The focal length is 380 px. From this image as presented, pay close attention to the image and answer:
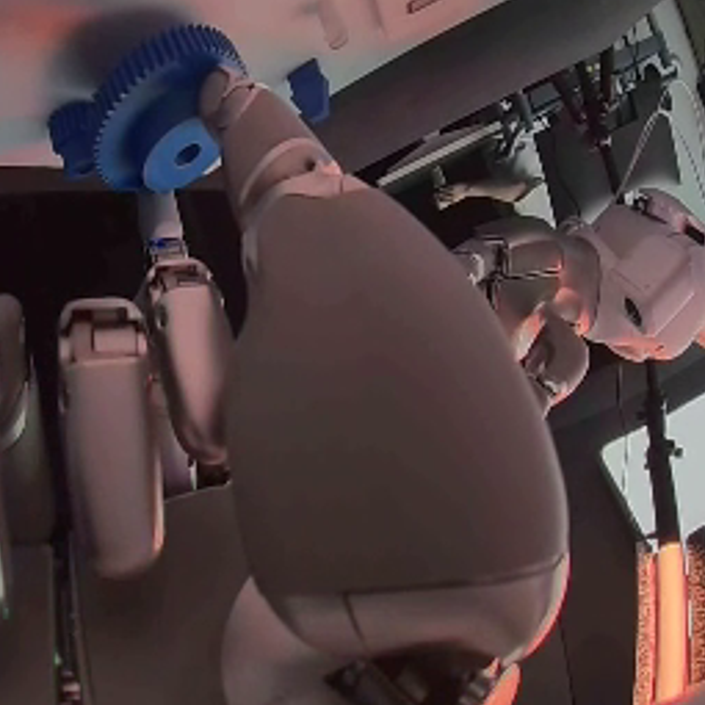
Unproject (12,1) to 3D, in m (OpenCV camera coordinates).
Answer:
(-0.082, -0.069, 0.048)

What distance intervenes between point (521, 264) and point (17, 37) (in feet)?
0.97

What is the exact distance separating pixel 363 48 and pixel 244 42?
85mm

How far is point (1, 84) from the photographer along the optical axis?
6.8 cm

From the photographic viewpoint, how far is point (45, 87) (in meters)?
0.08

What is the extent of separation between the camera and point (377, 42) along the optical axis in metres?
0.19

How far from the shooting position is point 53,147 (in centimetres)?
10.2

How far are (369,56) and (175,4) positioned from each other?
140 millimetres

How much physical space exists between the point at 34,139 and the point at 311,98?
0.14 metres

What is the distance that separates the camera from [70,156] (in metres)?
0.10

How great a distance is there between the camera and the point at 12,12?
0.166ft

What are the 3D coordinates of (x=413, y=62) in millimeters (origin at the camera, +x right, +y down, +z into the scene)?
(53, -167, 243)

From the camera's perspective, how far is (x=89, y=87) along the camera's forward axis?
9.8cm

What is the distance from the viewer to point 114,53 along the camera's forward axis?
9.2cm

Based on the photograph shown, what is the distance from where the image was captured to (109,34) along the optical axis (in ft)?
0.27

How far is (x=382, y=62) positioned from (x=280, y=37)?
10.1 cm

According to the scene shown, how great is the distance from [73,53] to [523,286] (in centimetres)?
28.6

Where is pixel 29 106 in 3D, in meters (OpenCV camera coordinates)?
(-0.113, -0.068, 0.085)
